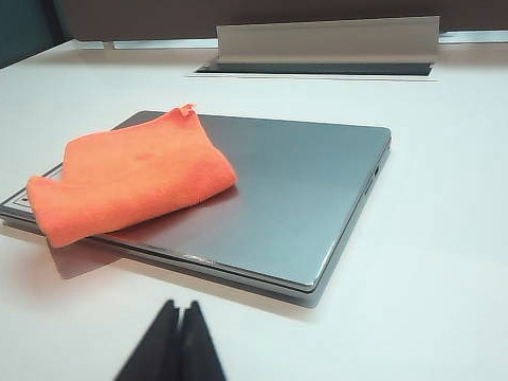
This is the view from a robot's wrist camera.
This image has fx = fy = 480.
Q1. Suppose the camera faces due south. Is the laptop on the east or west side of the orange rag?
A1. West

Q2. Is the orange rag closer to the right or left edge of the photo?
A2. Left

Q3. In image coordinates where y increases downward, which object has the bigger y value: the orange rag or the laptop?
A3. The laptop

